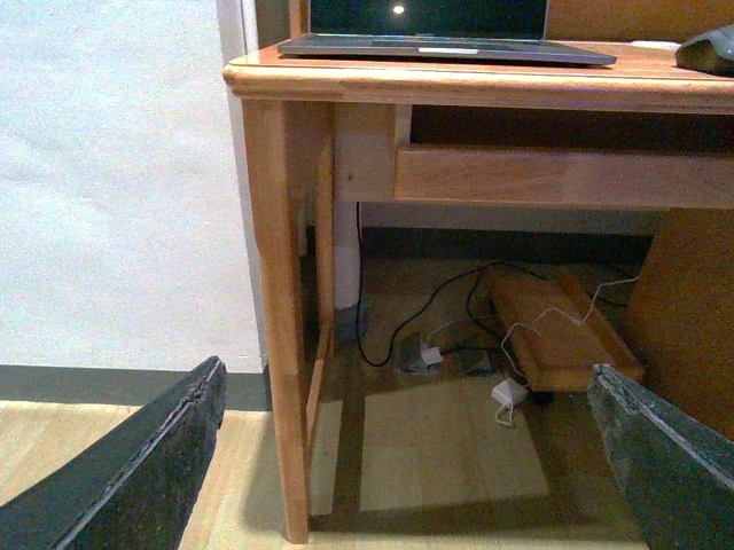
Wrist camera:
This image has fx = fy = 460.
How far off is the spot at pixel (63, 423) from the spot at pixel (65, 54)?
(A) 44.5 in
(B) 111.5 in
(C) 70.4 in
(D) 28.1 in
D
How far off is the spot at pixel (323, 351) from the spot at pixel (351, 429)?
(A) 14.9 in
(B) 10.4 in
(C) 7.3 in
C
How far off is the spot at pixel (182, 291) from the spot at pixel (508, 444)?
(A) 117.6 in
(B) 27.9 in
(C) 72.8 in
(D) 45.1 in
B
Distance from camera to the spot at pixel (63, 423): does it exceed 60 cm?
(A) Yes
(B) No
A
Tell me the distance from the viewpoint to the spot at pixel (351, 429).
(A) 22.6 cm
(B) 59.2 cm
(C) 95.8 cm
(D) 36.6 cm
C
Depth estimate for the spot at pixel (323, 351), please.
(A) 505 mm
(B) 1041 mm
B
